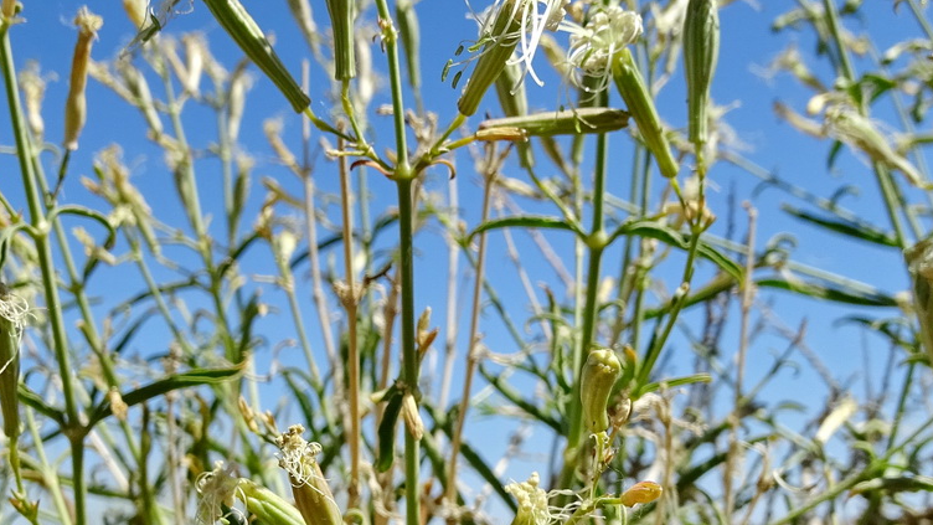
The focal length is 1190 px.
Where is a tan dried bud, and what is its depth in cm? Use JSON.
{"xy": [80, 77], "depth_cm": 16.8}
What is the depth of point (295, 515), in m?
0.124
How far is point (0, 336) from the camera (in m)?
0.136
